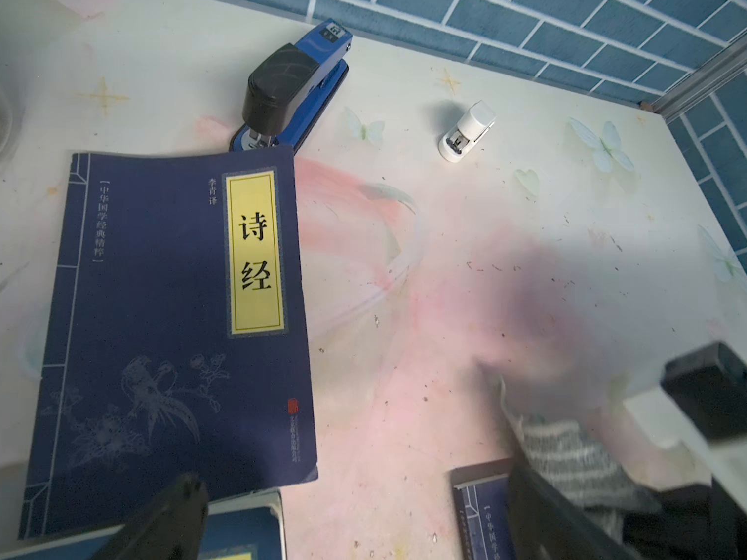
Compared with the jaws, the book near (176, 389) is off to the left.
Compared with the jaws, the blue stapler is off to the left.
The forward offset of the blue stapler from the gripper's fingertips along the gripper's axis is 17.6cm.
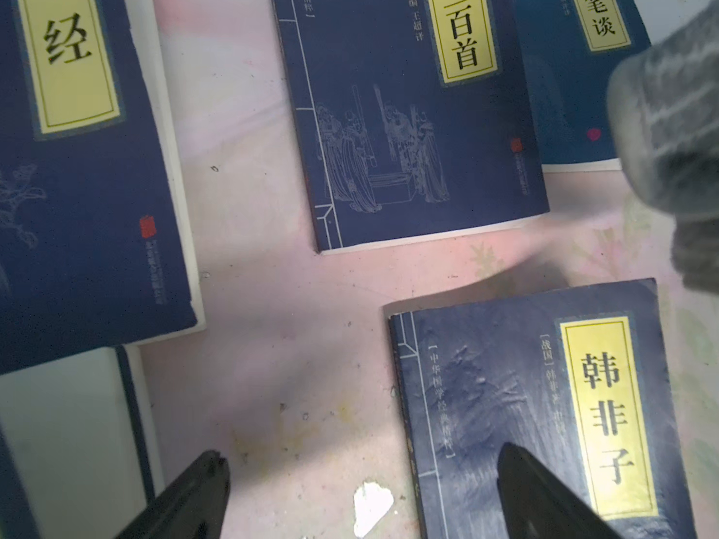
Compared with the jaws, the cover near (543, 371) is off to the right.
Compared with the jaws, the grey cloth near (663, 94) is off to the right.
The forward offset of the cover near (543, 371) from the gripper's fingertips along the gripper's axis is 5.5cm.
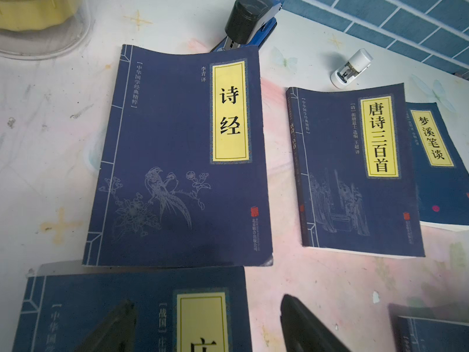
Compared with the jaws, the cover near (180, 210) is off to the left.
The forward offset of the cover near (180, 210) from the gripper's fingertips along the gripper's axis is 6.4cm.
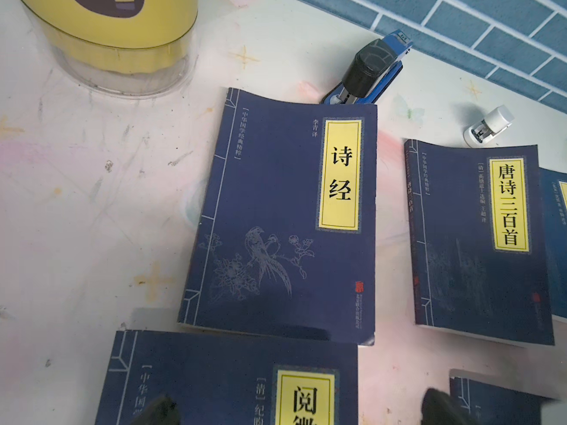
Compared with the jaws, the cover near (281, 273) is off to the left.
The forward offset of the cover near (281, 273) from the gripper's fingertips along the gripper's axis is 10.6cm.
